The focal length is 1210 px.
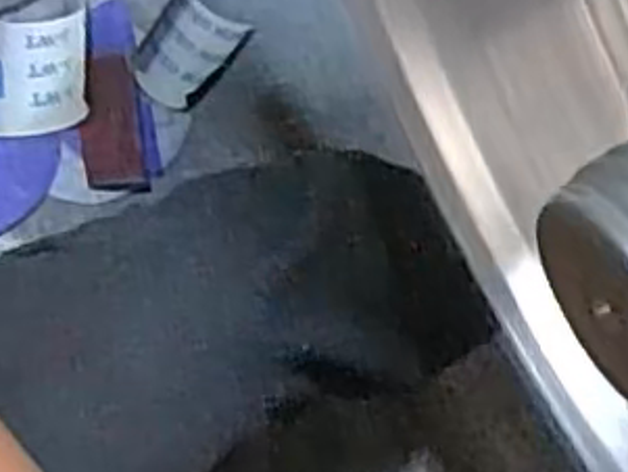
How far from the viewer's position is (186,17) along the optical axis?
3.000ft

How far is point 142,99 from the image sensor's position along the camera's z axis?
2.927 ft

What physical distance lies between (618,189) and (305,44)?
0.782 m

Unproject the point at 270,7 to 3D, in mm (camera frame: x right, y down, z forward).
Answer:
(-34, -174, 928)

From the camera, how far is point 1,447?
357 millimetres

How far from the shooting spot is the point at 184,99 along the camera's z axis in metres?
0.901

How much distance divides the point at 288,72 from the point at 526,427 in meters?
0.317

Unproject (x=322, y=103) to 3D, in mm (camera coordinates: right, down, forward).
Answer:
(6, -100, 915)

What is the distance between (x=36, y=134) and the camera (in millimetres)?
889

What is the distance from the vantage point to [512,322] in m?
0.430

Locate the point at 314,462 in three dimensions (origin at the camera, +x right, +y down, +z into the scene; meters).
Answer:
(0.000, 0.154, 0.817)

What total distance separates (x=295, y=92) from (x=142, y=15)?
133 mm

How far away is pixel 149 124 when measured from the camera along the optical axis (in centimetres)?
89.3

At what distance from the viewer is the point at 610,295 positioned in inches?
6.18

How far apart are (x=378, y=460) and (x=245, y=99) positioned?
0.288 meters

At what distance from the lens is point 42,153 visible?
0.888 m
